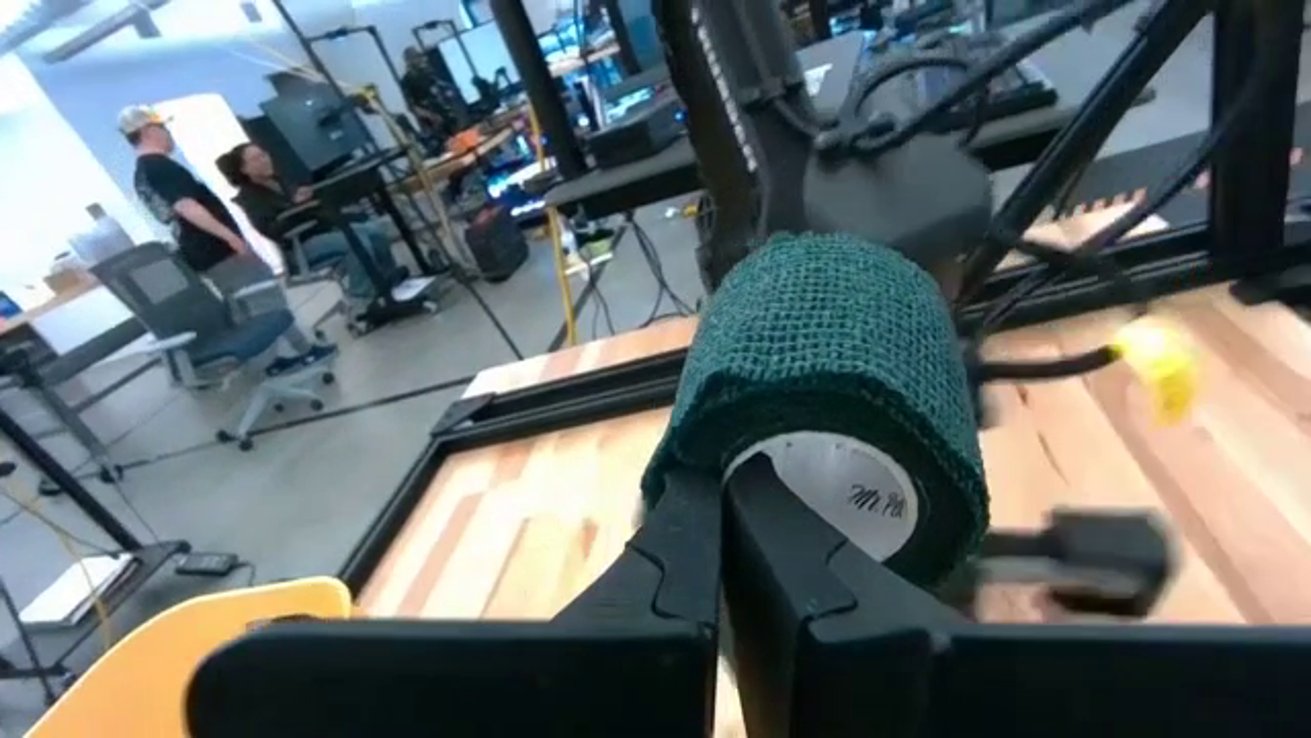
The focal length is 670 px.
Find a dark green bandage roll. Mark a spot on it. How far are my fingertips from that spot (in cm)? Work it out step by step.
Where the fingertips would meet: at (721, 491), depth ≈ 11.0 cm
Dark green bandage roll: at (826, 351), depth ≈ 10.0 cm
Forward = object depth − fingertip depth = 10.0 − 11.0 = -1.0 cm
Right of the fingertips ≈ 1.5 cm
Down from the fingertips ≈ -2.3 cm
Total distance = √(forward² + right² + down²) = √((-1.0)² + 1.5² + (-2.3)²) = 2.9 cm
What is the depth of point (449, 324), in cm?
428.6
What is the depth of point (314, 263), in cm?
437.7
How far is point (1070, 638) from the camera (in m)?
0.035
